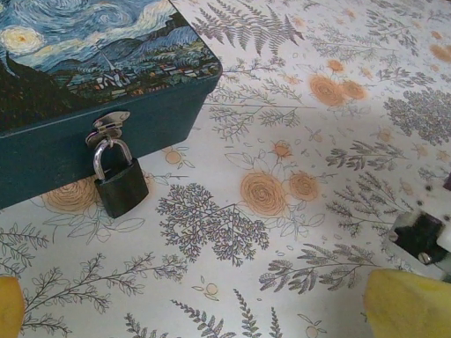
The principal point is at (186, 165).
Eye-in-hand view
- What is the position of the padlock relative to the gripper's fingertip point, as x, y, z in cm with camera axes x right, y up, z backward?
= (-4.3, 2.0, -12.4)
